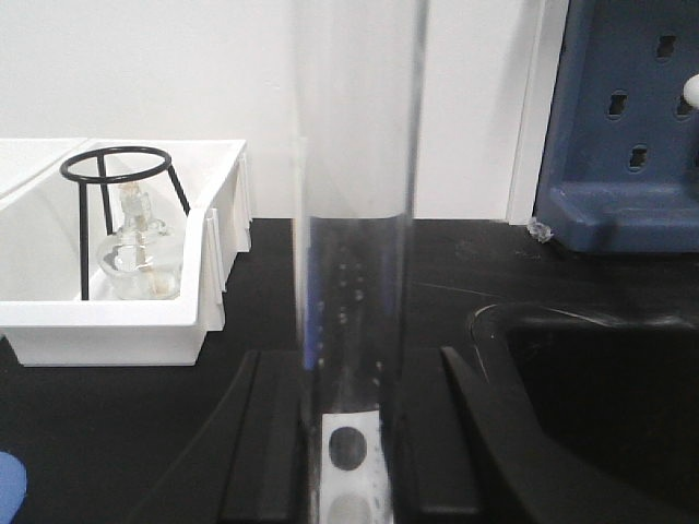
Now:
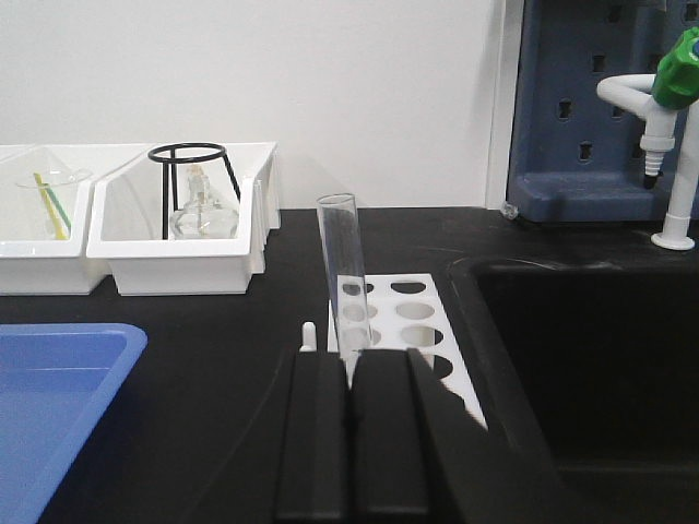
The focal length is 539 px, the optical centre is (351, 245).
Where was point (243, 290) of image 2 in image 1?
[191, 361]
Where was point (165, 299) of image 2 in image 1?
[83, 374]
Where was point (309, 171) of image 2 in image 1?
[289, 173]
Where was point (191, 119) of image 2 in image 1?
[137, 105]
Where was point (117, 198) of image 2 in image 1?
[15, 231]
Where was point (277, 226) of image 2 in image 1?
[247, 249]
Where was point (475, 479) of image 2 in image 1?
on the gripper
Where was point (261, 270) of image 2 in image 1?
[219, 326]
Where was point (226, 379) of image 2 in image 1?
out of view
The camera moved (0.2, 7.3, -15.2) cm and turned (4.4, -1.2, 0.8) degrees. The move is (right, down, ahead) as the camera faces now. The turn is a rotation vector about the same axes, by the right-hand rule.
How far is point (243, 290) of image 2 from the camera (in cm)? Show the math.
Same point in image 1: (191, 361)
Lens distortion: small
With the camera's turn undone = (191, 361) rotated by (-4.4, 1.2, -0.8) degrees = (202, 406)
Parallax in y = 406 − 290 = 116 px
Pixels from centre = 406 − 245 = 161 px
Depth = (focal length × move down − pixels from centre × move ahead) ÷ parallax = (539 × 7.3 − 161 × (-15.2)) ÷ 116 = (3934.7 − (-2447.2)) ÷ 116 = 6381.9 ÷ 116 = 55.0 cm
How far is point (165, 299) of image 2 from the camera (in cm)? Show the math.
Same point in image 1: (83, 374)
Lens distortion: small
With the camera's turn undone = (83, 374) rotated by (-4.4, 1.2, -0.8) degrees = (93, 421)
Parallax in y = 421 − 299 = 122 px
Pixels from centre = 421 − 245 = 176 px
Depth = (focal length × move down − pixels from centre × move ahead) ÷ parallax = (539 × 7.3 − 176 × (-15.2)) ÷ 122 = (3934.7 − (-2675.2)) ÷ 122 = 6609.9 ÷ 122 = 54.2 cm
